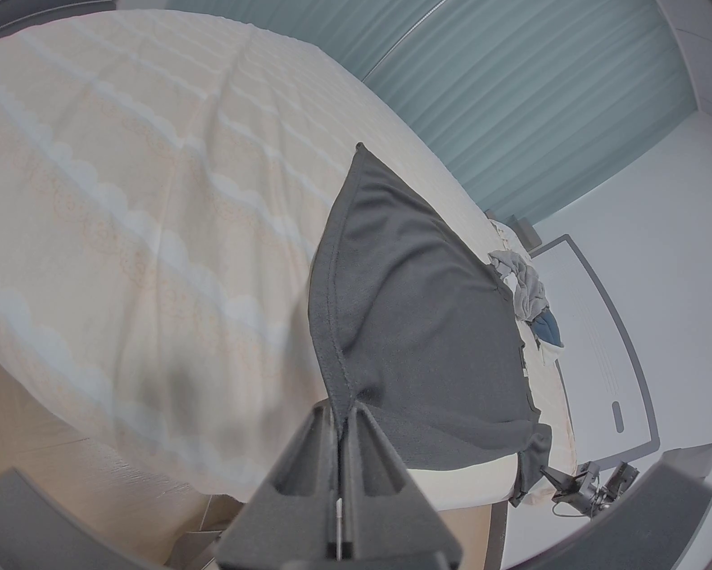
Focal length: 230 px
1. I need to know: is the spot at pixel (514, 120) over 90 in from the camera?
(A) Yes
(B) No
B
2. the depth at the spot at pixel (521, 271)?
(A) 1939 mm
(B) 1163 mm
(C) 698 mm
C
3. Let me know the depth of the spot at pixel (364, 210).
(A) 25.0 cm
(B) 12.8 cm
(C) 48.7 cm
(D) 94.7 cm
A
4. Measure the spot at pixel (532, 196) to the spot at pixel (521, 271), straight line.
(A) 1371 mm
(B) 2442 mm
A
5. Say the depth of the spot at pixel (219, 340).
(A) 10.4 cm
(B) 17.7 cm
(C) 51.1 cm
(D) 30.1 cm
A
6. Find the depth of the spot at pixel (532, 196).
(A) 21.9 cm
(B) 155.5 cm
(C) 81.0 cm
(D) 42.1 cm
B
